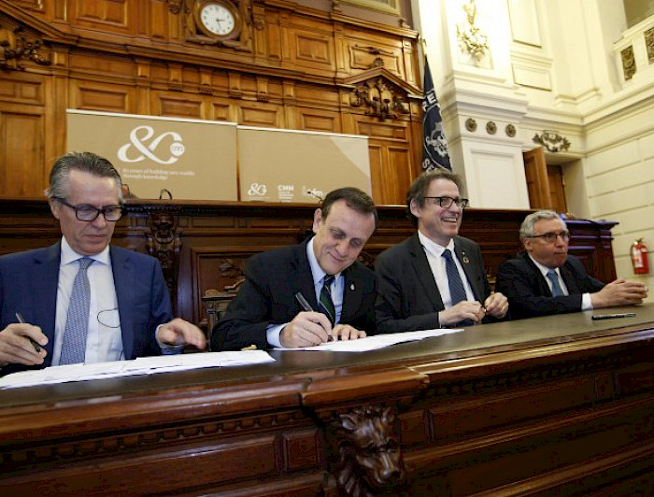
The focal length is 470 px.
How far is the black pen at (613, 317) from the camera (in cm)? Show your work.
Edge pixels: (591, 317), (635, 315)
True span parallel to the image plane ≈ 14.0 cm
Span in the image = sqrt((635 - 591)^2 + (317 - 315)^2) = 44 px
Depth = focal length * true span / span in the image = 470 * 14.0 / 44 = 149.5 cm
